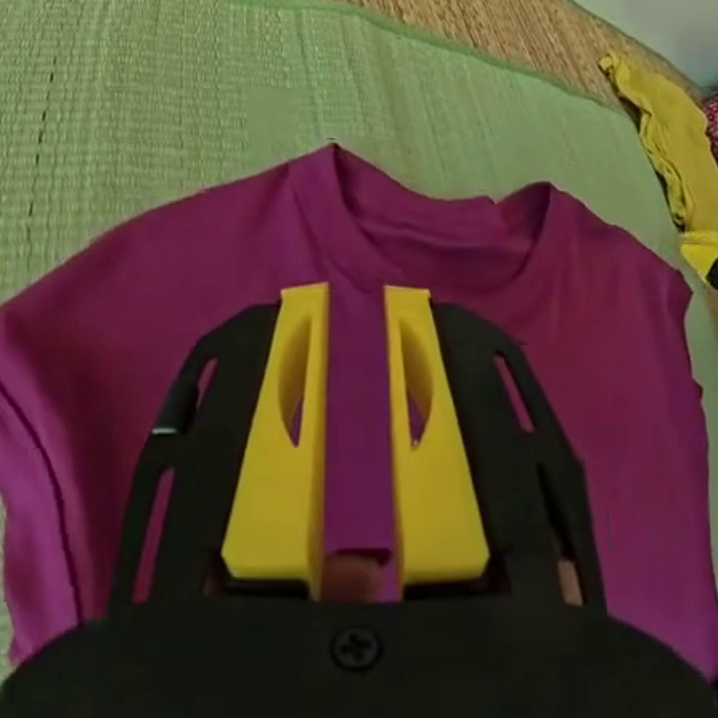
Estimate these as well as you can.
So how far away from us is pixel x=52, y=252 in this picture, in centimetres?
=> 22.3 centimetres
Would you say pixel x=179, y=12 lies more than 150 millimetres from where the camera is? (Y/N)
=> Y
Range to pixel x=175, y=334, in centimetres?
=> 24.0 centimetres
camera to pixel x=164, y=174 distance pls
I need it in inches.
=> 10.2 inches
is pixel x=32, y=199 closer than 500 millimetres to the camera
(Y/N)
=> Y
